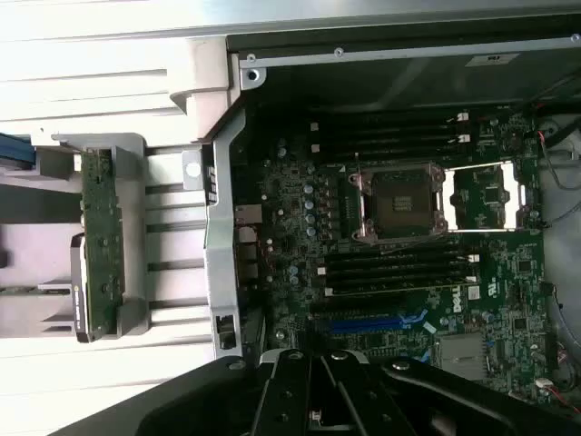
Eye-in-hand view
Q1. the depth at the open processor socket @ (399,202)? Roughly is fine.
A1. It's roughly 35 cm from the lens.

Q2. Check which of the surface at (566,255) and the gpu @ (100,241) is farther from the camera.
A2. The surface at (566,255) is the more distant one.

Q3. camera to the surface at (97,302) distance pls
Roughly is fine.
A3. Depth: 30 cm.

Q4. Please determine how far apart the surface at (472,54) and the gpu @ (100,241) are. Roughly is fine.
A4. Best guess: 31 cm.

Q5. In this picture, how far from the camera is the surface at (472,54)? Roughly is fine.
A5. 20 cm, roughly.

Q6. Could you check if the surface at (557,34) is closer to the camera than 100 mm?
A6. No

